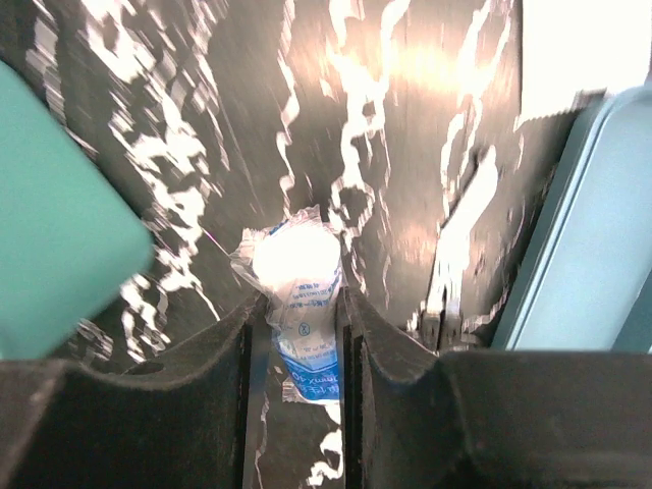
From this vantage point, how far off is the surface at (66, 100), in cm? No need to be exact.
22 cm
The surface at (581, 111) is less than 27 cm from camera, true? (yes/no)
yes
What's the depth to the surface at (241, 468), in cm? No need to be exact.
8 cm
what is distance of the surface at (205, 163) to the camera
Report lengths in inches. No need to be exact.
9 in
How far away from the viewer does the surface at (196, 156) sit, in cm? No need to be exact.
23 cm
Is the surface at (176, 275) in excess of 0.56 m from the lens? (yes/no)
no
